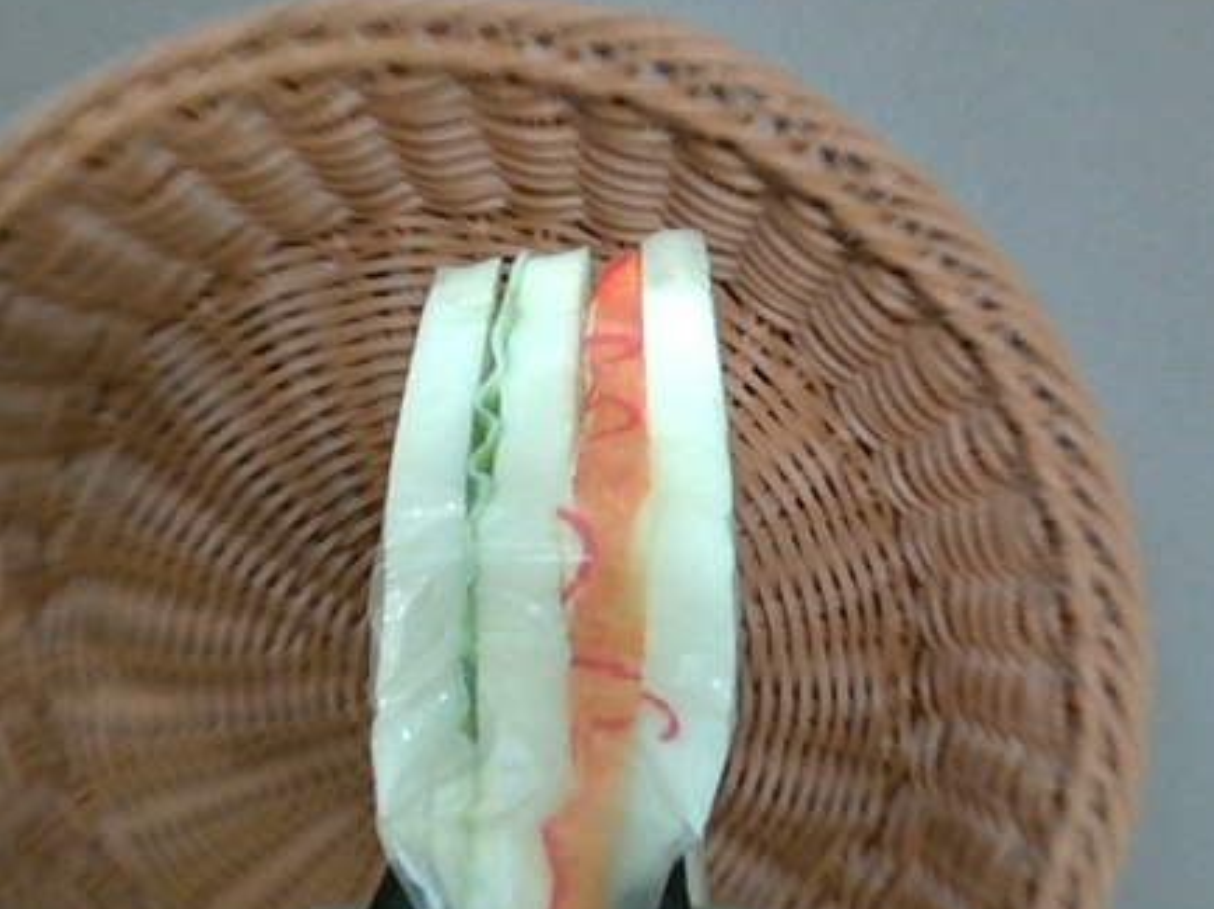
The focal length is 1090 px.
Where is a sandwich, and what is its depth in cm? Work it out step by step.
Position in the image: (558, 639)
Opposite edges: (373, 699), (737, 699)
Apparent span = 737 - 373 = 364 px
Real span ≈ 4.6 cm
Depth = focal length * real span / apparent span = 1090 * 4.6 / 364 = 13.8 cm
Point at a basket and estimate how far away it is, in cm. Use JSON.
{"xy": [65, 583], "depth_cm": 26.4}
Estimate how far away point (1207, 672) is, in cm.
28.8
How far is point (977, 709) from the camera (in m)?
0.255
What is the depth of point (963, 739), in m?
0.258
